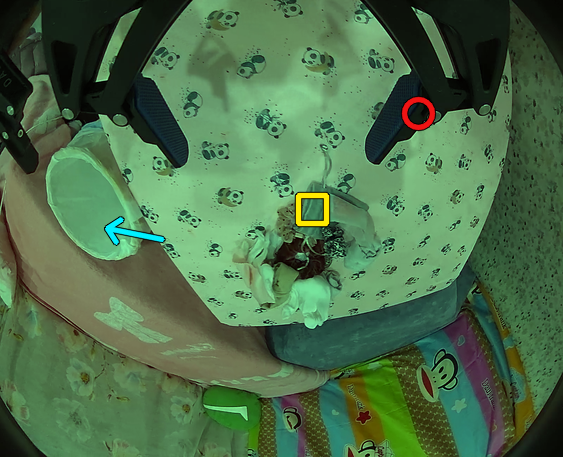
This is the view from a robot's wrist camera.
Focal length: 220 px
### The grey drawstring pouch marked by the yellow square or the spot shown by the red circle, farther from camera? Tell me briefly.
Looks like the grey drawstring pouch marked by the yellow square.

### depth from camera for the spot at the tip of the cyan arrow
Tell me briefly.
Its depth is about 38.6 centimeters.

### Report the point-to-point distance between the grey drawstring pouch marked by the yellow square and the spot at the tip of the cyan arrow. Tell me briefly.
Roughly 44.9 centimeters.

